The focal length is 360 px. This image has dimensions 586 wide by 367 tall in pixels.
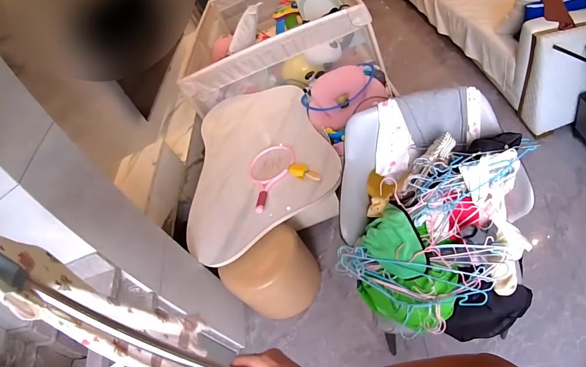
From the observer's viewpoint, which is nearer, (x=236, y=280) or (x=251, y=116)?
(x=236, y=280)

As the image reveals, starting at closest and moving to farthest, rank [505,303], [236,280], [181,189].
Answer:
[505,303] < [236,280] < [181,189]

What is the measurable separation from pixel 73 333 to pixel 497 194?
3.223 ft

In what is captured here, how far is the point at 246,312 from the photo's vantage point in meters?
1.606

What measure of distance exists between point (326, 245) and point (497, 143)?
3.307ft

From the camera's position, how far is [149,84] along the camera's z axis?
203.9cm

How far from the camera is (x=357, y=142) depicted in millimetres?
1030

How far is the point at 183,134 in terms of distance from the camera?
85.90 inches

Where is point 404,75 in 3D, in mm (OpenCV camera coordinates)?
(727, -718, 2239)

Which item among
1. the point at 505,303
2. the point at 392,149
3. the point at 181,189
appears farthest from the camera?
the point at 181,189

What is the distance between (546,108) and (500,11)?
67.6 cm

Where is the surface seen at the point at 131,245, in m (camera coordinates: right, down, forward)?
(-0.565, 0.208, 1.159)

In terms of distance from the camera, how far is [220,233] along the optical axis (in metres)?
1.466

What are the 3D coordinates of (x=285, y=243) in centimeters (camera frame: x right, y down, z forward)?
(-3.0, 23.5, 140.5)

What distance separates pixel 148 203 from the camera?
1531mm

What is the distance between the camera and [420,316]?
0.839 metres

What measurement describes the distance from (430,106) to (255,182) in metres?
0.854

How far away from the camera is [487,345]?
110.7 cm

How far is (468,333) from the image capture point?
88.3 centimetres

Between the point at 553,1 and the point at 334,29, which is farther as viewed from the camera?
the point at 334,29

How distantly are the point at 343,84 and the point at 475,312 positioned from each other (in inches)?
44.13

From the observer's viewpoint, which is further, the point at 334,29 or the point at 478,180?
the point at 334,29

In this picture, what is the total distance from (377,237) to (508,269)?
1.198 ft
